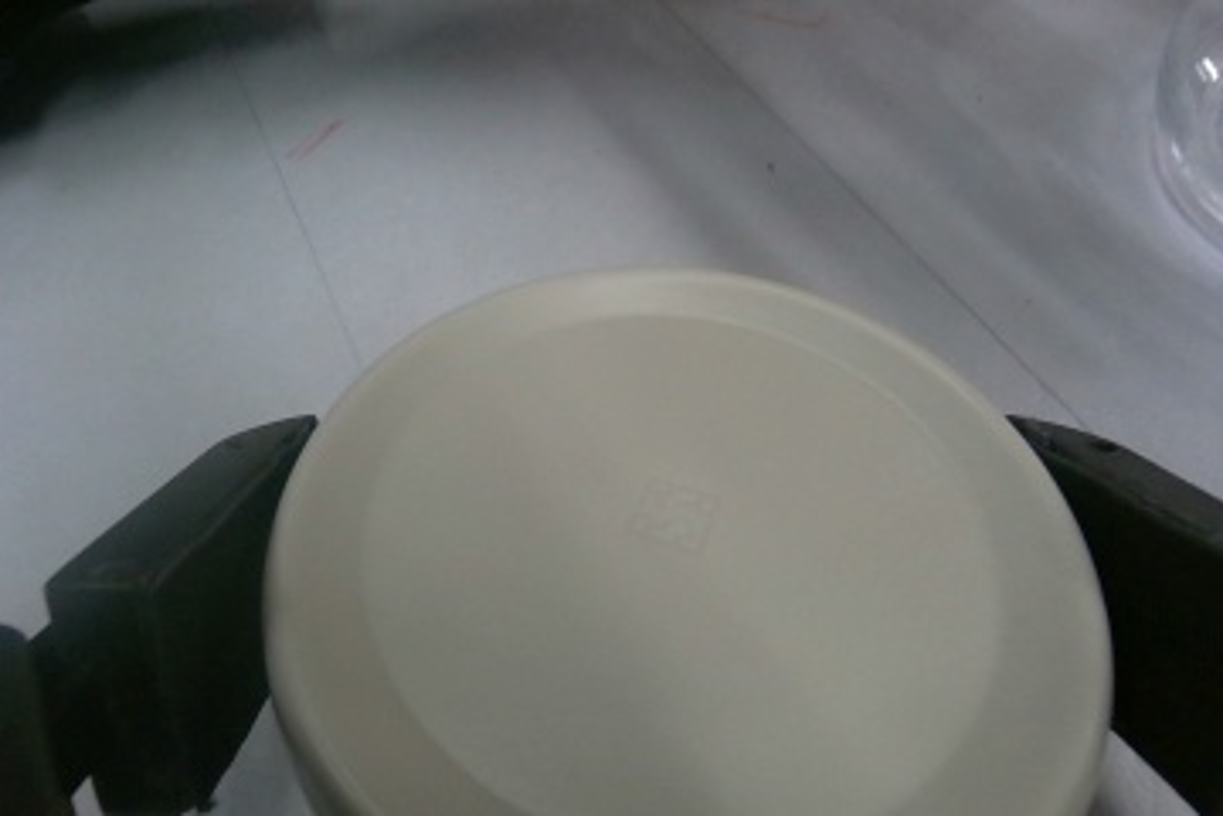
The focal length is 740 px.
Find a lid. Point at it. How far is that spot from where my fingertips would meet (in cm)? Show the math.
Where the fingertips would meet: pixel (644, 450), depth: about 11.2 cm
Lid: pixel (681, 572), depth: about 6.8 cm
Forward = object depth - fingertip depth = 6.8 - 11.2 = -4.4 cm
Right of the fingertips: about 0.0 cm
Down from the fingertips: about 0.9 cm
Total distance = sqrt(forward^2 + right^2 + down^2) = sqrt((-4.4)^2 + 0.0^2 + 0.9^2) = 4.5 cm
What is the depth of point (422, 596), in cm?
6.6
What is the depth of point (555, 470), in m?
0.07
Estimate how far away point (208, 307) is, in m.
0.13
